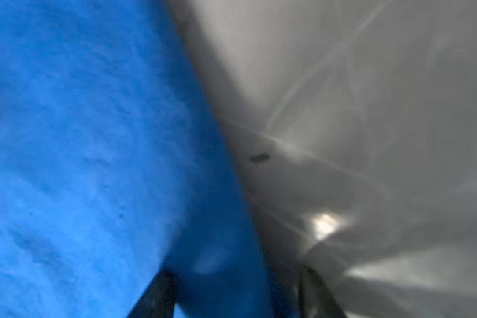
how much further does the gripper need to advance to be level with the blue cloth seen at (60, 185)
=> Only counting the approach direction, the blue cloth seen at (60, 185) is forward of the fingertip plane by 2.0 centimetres.
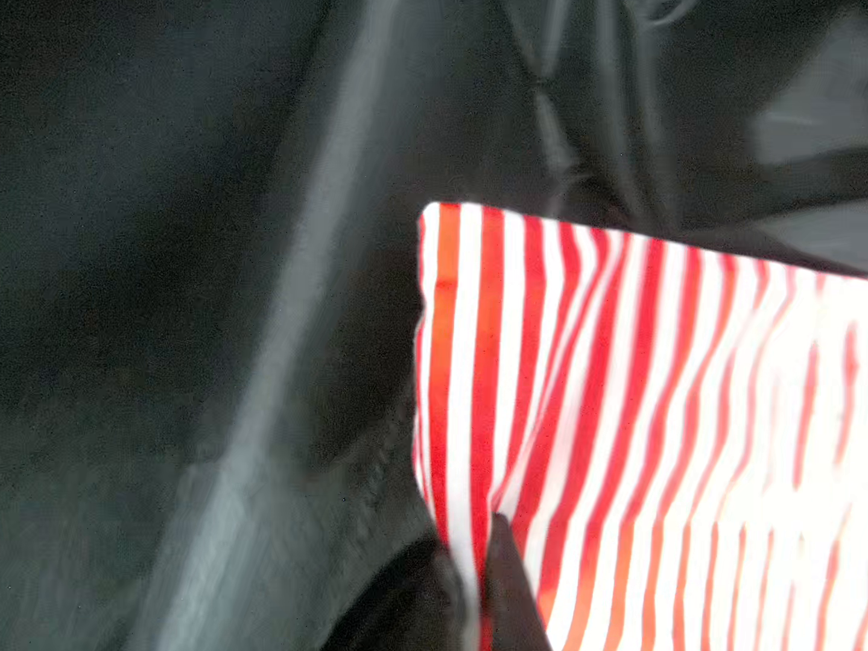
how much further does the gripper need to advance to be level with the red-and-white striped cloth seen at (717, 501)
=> Only counting the approach direction, the red-and-white striped cloth seen at (717, 501) is forward of the fingertip plane by 2.0 centimetres.
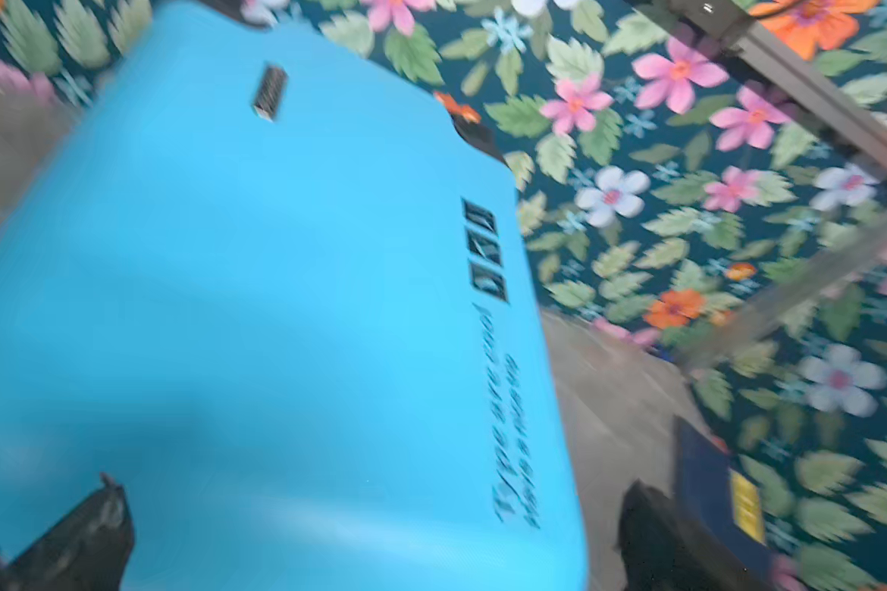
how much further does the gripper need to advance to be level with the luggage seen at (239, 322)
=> Only counting the approach direction, the luggage seen at (239, 322) is forward of the fingertip plane by 10.8 centimetres.
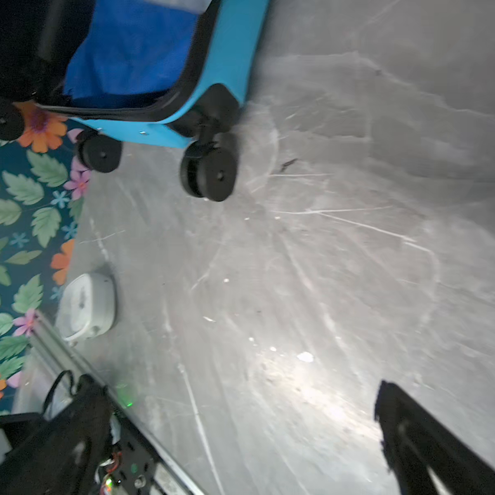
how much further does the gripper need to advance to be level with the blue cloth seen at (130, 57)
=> Only counting the approach direction, the blue cloth seen at (130, 57) is forward of the fingertip plane by 37.8 centimetres.
